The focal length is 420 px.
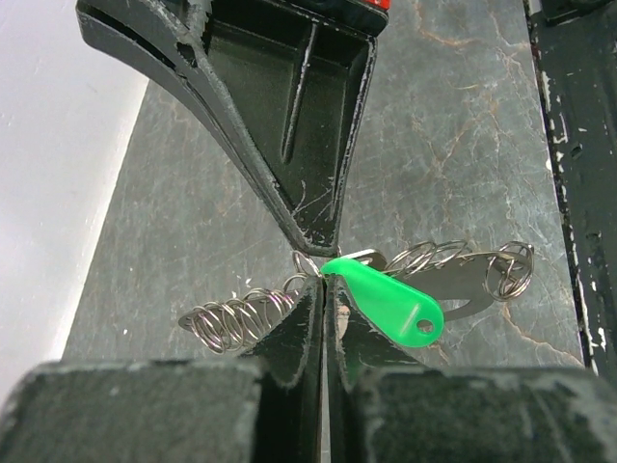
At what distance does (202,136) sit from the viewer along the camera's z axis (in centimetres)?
67.6

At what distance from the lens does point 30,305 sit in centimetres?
67.4

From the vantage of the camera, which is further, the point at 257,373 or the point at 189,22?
the point at 189,22

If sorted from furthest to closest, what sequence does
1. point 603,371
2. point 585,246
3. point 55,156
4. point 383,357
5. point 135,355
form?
point 55,156
point 135,355
point 585,246
point 603,371
point 383,357

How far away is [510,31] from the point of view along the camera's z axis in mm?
419

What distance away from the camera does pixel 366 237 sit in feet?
1.386

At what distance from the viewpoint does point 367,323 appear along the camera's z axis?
0.100 metres

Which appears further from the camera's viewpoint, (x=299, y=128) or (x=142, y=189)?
(x=142, y=189)

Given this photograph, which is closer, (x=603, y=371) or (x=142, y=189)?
(x=603, y=371)

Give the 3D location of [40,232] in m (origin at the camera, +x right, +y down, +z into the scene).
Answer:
(-0.438, 0.002, 0.703)

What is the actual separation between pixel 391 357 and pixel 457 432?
51 mm

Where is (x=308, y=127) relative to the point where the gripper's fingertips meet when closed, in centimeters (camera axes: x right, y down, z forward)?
(-0.7, -5.7, 0.2)

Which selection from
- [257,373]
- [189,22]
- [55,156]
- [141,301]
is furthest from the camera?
[55,156]

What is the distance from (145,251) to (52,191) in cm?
22.9

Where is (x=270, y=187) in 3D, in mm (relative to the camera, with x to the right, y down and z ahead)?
(-13, -15, 145)

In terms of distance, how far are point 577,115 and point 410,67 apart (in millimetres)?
199

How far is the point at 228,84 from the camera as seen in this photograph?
144 mm

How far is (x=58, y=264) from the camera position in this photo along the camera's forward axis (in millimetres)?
717

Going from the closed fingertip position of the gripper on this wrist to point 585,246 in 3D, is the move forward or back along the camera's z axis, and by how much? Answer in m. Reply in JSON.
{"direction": "forward", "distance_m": 0.156}

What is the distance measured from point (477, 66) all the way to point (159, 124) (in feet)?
1.870

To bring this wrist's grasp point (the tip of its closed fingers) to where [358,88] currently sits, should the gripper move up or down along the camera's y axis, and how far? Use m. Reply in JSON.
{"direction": "up", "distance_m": 0.071}

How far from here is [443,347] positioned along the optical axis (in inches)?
13.30

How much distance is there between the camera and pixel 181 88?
6.07 inches

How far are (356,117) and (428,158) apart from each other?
0.946 ft

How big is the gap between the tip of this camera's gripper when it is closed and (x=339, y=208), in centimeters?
2.8

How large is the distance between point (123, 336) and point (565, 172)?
571 mm

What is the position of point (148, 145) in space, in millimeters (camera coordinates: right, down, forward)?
(-288, -156, 769)
